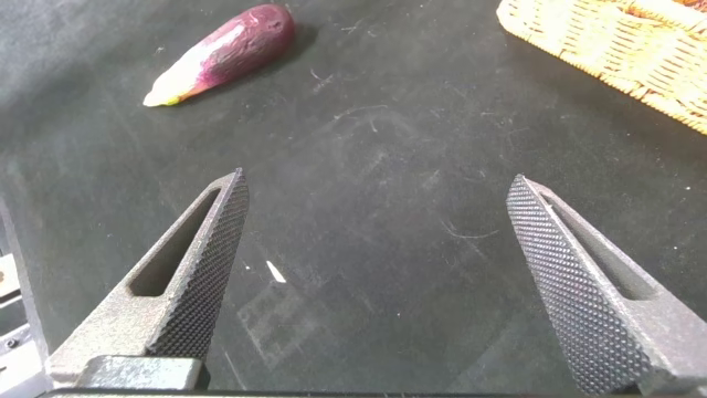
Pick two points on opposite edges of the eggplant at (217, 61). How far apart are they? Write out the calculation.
Real size ≈ 4.2 cm
Endpoints: (205, 38), (228, 80)
Apparent size = sqrt((228 - 205)^2 + (80 - 38)^2) = 48 px
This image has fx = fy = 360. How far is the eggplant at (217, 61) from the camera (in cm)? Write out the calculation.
Depth = focal length * real size / apparent size = 360 * 4.2 / 48 = 31.5 cm
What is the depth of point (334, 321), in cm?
24.1
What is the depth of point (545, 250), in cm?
10.3
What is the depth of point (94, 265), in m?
0.316
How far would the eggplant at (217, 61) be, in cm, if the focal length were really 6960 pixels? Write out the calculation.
Depth = focal length * real size / apparent size = 6960 * 4.2 / 48 = 609.0 cm
